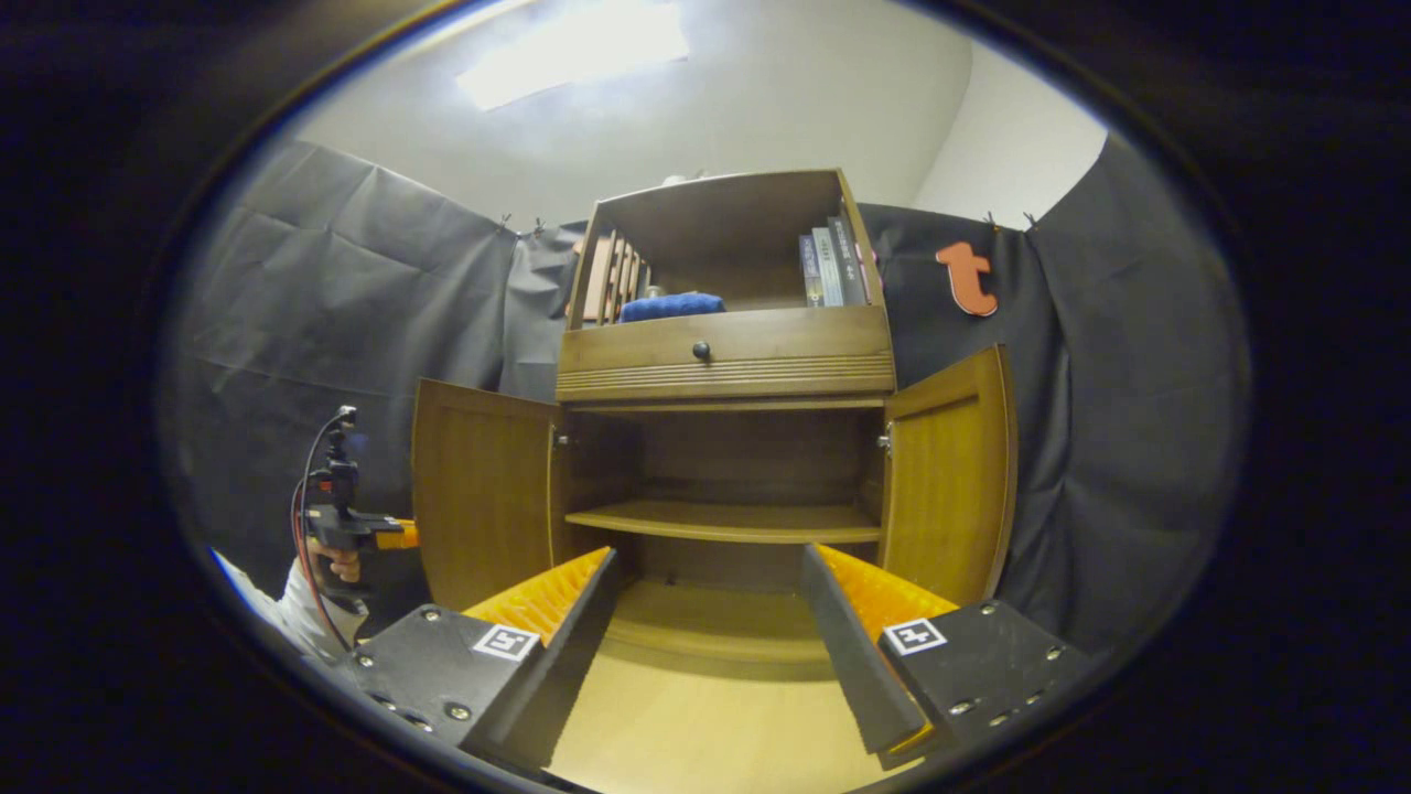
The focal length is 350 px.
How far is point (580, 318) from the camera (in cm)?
66.6
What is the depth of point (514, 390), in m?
0.903
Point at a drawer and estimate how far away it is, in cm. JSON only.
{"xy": [786, 351], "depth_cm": 50.2}
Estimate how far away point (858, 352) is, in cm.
47.5
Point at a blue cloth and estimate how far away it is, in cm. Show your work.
Location: (674, 304)
Edge pixels: (622, 311), (723, 300)
Span in the image = sqrt((723 - 622)^2 + (311 - 300)^2) = 102 px
Physical span: about 18.2 cm
Depth = focal length * physical span / span in the image = 350 * 18.2 / 102 = 62.5 cm
